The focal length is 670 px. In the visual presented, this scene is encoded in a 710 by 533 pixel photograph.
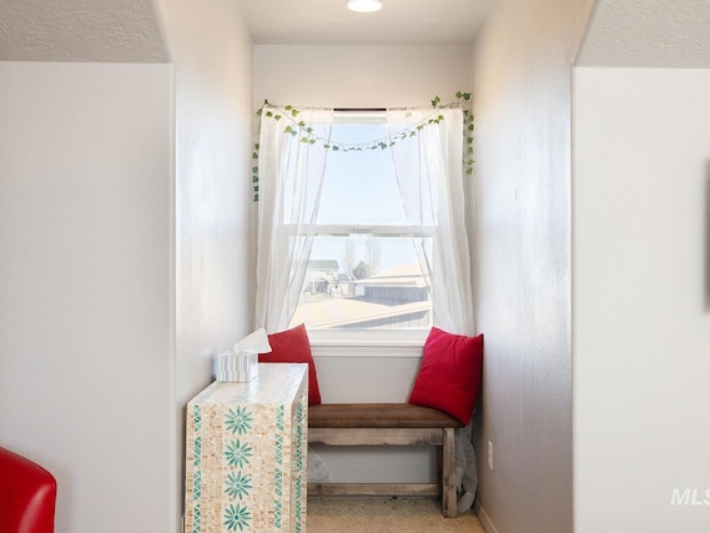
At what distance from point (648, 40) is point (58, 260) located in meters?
1.85

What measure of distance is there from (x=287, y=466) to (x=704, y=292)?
1390 mm

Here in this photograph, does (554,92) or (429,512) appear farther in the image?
(429,512)

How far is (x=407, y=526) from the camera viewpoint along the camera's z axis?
11.1ft

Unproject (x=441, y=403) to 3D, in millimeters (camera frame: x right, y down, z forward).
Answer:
(459, 732, 3574)

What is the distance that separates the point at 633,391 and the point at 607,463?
0.75ft

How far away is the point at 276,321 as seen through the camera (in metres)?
3.77

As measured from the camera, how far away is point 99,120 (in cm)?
208

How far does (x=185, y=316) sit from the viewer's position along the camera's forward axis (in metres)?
2.24

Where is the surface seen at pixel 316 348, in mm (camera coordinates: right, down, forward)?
(-222, 474, 3854)

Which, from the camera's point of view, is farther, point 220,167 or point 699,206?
point 220,167

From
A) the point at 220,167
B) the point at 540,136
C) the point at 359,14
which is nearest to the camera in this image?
the point at 540,136

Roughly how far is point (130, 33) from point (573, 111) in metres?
1.32

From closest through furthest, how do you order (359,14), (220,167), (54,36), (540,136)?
(54,36)
(540,136)
(220,167)
(359,14)

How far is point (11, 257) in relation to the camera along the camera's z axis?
206cm

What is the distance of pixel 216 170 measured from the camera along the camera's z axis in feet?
9.19

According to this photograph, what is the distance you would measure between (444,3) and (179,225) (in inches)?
73.7

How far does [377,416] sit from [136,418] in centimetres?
167

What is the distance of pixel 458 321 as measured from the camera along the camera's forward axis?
377 centimetres

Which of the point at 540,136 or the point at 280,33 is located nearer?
the point at 540,136

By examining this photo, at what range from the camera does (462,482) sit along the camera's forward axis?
3681 mm

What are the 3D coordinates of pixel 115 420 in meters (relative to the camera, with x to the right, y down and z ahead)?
(-0.74, 0.47, 2.07)

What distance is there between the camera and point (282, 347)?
3.64 meters
